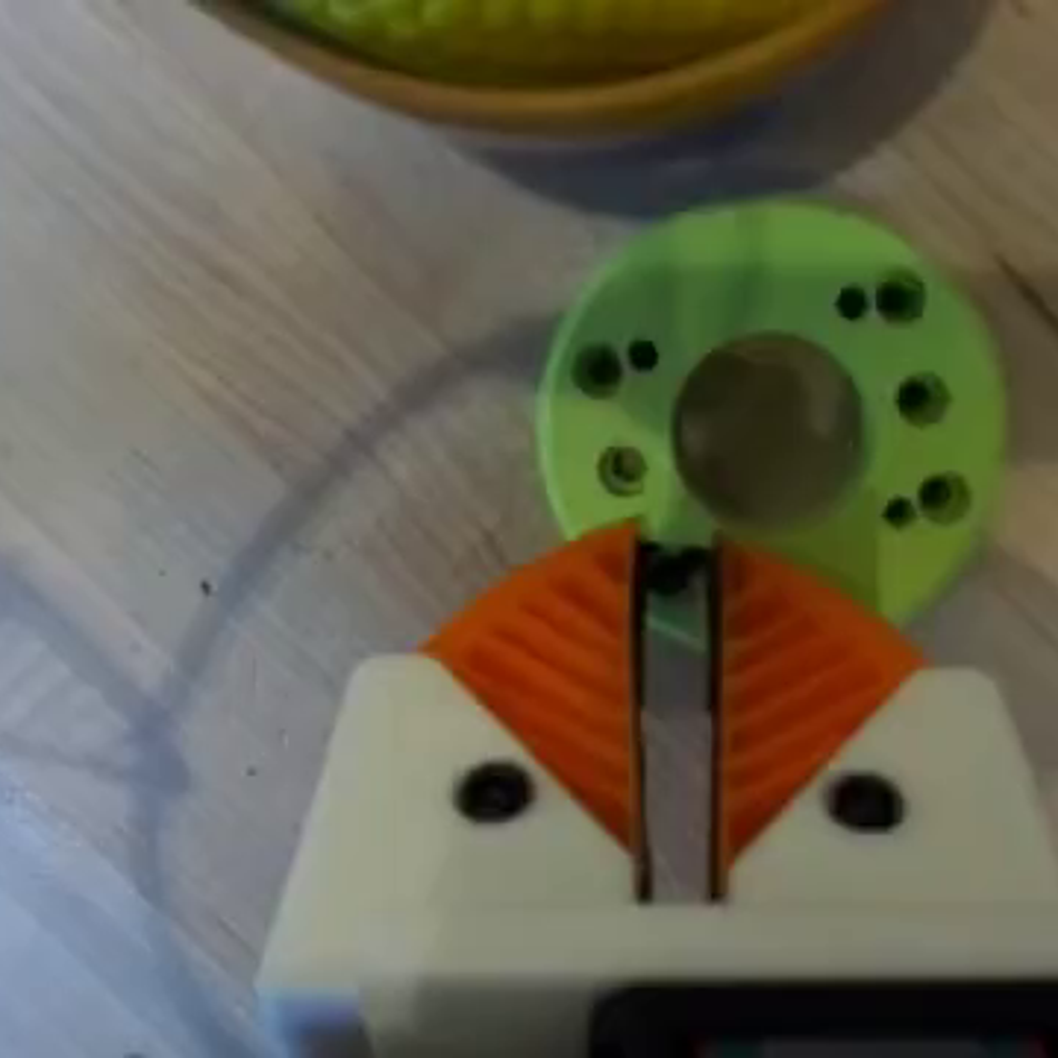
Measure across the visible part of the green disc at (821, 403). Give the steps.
Actual size ≈ 8.5 cm
Opposite edges: (560, 334), (1000, 451)
Apparent size = sqrt((1000 - 560)^2 + (451 - 334)^2) = 455 px
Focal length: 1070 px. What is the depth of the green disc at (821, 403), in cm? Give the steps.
Depth = focal length * actual size / apparent size = 1070 * 8.5 / 455 = 20.0 cm
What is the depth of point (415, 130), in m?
0.213
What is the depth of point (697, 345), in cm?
19.9
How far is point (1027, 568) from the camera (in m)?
0.221
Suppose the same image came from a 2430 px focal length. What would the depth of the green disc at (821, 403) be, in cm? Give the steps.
Depth = focal length * actual size / apparent size = 2430 * 8.5 / 455 = 45.4 cm
